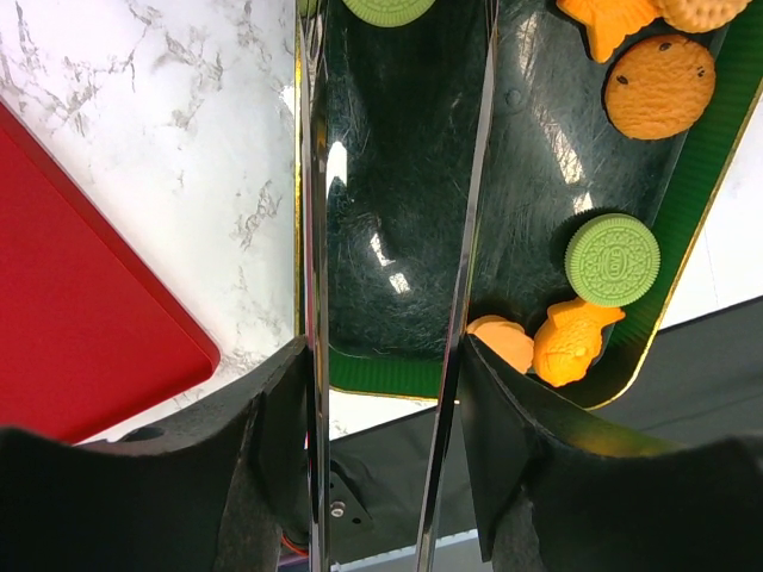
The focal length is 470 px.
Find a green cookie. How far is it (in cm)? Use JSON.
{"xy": [613, 253], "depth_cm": 22.1}
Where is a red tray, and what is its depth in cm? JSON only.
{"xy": [99, 344], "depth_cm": 27.2}
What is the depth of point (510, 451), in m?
0.09
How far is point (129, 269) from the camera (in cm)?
24.0
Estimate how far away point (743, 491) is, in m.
0.03
